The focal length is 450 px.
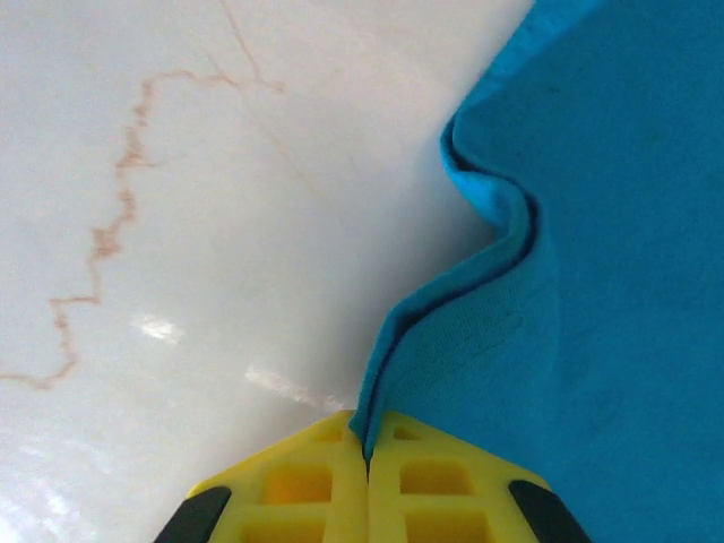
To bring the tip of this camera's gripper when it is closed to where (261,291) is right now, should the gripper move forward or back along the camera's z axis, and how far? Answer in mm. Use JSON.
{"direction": "forward", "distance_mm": 25}

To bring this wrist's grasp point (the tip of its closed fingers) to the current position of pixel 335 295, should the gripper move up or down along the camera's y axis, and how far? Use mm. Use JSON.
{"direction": "up", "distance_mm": 28}

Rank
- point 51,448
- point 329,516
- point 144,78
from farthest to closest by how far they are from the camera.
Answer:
point 51,448, point 144,78, point 329,516

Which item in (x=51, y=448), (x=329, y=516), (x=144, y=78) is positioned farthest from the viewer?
(x=51, y=448)

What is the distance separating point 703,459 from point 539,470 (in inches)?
2.24

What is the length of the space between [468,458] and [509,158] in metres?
0.08

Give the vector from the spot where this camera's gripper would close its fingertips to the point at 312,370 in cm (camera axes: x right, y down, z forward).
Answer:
(-1.6, -0.7, 3.3)

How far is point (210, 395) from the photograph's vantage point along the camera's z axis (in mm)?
125

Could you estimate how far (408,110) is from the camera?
4.36 inches

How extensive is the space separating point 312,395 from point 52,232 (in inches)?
3.13

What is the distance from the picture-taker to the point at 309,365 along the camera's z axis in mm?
126

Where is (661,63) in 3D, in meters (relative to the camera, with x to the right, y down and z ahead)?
(0.078, -0.054, 0.115)

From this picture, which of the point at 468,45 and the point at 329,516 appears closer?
the point at 329,516

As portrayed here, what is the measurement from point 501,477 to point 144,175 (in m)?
0.10

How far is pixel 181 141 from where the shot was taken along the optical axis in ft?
0.35

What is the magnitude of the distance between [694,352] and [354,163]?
4.61 inches

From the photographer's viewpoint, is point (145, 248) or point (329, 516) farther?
point (145, 248)

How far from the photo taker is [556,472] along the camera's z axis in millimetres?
136

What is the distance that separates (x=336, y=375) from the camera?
0.420 feet

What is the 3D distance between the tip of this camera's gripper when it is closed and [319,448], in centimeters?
2.1

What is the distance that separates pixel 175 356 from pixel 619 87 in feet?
0.45

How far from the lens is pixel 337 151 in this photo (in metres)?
0.11

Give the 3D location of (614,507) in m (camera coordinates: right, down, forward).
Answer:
(0.082, 0.077, 0.143)

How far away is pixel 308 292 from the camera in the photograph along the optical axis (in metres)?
0.12

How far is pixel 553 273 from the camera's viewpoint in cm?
12.1

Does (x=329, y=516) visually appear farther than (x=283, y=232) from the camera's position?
No

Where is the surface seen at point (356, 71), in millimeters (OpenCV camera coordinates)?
(-1, -48, 107)
